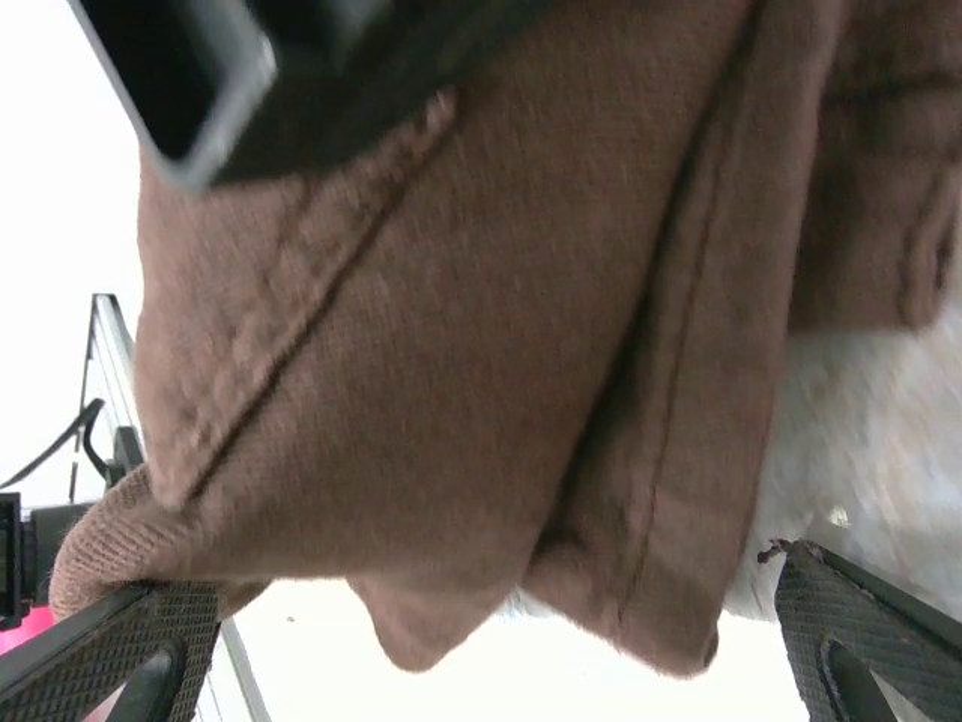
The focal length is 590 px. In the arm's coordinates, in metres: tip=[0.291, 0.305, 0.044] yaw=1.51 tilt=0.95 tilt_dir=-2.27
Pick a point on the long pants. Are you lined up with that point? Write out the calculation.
Long pants: pixel (496, 346)
Where the gripper would land if lowered straight down: (498, 579)
Error right in the picture ≈ 0.014 m
Error up in the picture ≈ 0.036 m
Picture right, in the arm's axes = (cos(yaw), sin(yaw)) = (cos(1.51), sin(1.51)) = (0.061, 0.998)
Picture up, in the arm's axes = (-sin(yaw), cos(yaw)) = (-0.998, 0.061)
Move = error right × picture right + error up × picture up = 0.014 × (0.061, 0.998) + 0.036 × (-0.998, 0.061) = (-0.035, 0.016) m
New position = tip + move = (0.291, 0.305) + (-0.035, 0.016) = (0.256, 0.321) m
Distance to move = √((-0.035)² + 0.016²) = 0.038 m
Lined up (within 0.02 m)? 0.038 ≥ 0.02, so no
